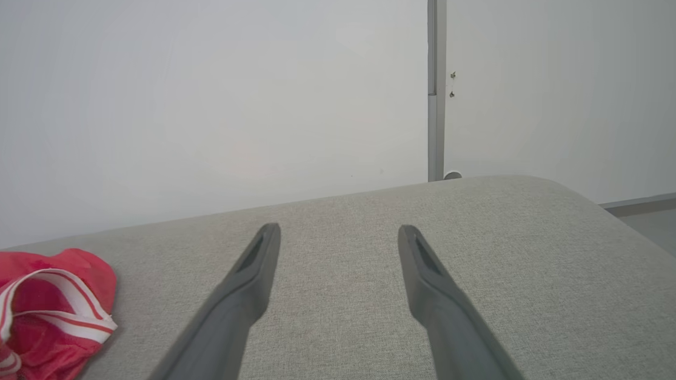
[INFO] camera-to-garment distance: 25 cm
